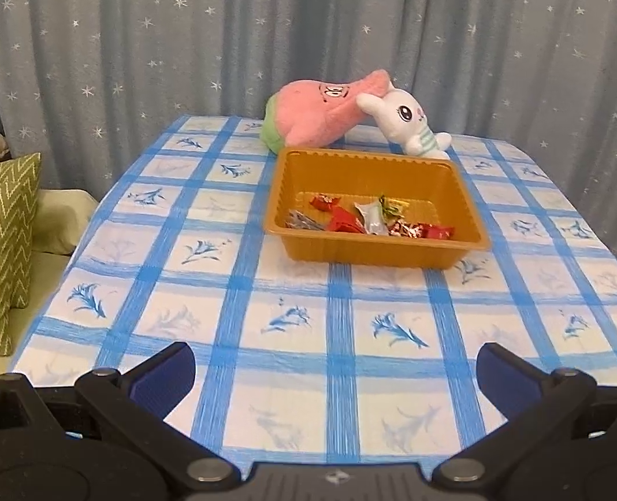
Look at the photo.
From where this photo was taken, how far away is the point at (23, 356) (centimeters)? Approximately 37 centimeters.
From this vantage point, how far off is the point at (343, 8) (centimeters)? 83 centimeters or so.
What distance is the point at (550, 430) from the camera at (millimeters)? That's 65 millimeters.
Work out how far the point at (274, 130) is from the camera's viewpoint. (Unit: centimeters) 73 centimeters.
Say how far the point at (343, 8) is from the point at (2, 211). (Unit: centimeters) Around 86 centimeters, point to point.
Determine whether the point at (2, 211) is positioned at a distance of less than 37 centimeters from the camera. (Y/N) N.
